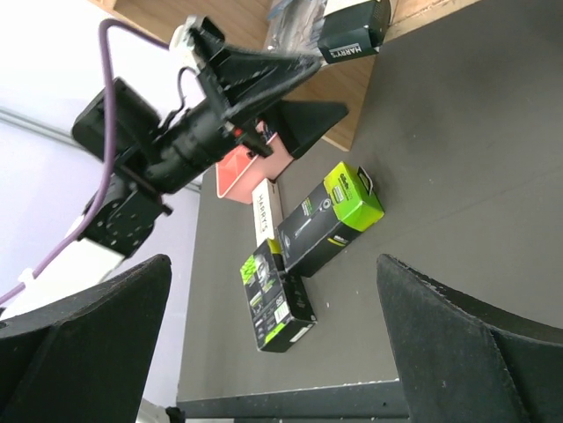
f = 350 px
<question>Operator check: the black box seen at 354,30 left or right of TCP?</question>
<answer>Right.</answer>
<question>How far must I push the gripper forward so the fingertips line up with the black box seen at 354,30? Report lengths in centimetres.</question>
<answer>22.3 centimetres.</answer>
